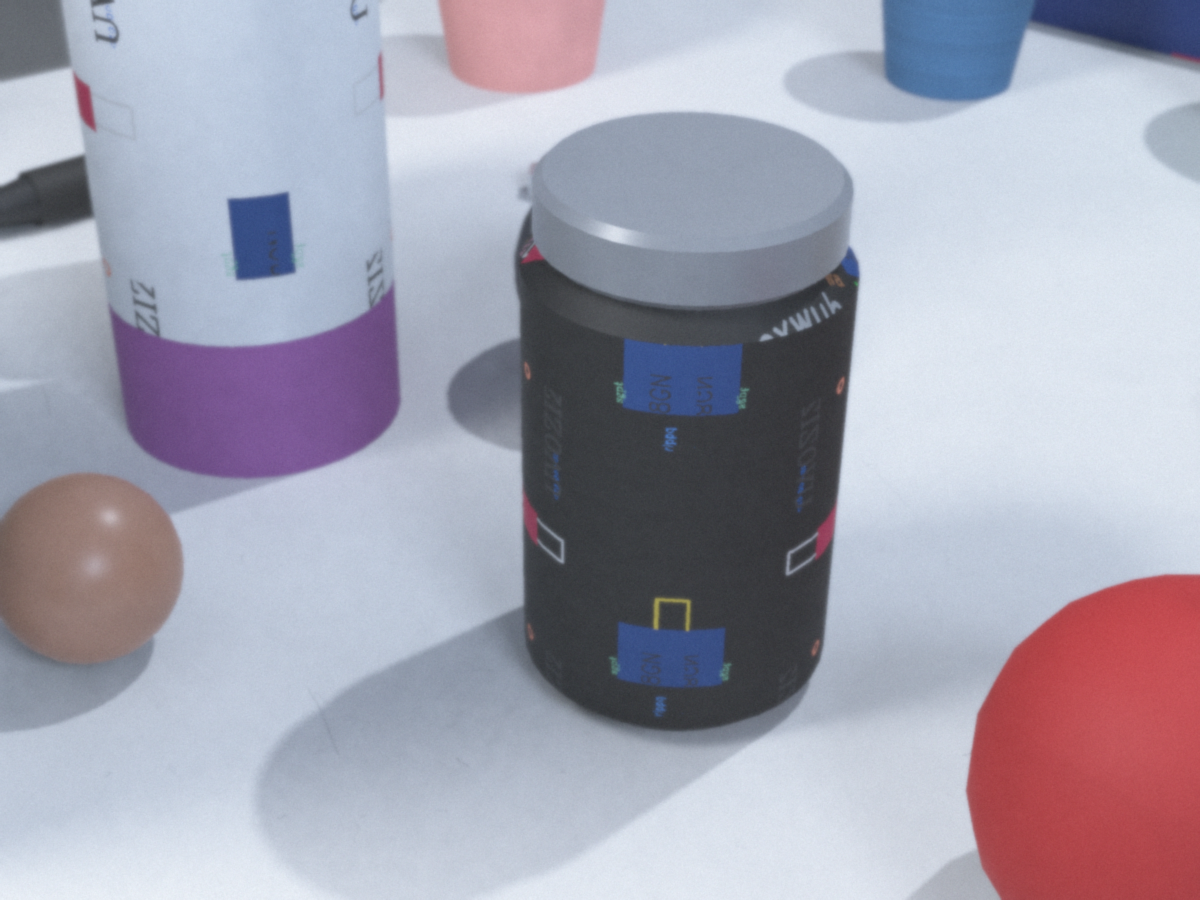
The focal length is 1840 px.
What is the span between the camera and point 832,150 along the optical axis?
2.181 feet

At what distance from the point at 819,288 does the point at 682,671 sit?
3.42 inches

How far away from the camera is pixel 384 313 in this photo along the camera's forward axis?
487 millimetres

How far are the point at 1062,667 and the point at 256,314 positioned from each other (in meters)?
0.226

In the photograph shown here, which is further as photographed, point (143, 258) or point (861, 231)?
point (861, 231)

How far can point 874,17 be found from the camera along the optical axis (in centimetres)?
78.2

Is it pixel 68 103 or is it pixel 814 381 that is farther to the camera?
pixel 68 103

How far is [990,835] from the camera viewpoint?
32.6 cm

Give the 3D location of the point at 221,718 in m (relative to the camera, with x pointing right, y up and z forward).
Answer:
(-0.083, -0.059, 0.404)

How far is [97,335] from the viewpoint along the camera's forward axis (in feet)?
1.790

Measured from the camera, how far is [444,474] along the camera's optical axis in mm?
486

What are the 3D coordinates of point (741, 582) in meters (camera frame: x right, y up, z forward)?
(0.029, -0.027, 0.375)

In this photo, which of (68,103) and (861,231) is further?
(68,103)

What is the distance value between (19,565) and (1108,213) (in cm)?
38.9

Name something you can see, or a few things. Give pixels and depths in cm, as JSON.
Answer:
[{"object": "ball", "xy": [87, 568], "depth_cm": 39.3}]

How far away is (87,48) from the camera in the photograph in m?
0.431

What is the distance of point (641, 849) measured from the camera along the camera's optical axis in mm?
372

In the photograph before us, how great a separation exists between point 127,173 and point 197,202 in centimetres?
1.9
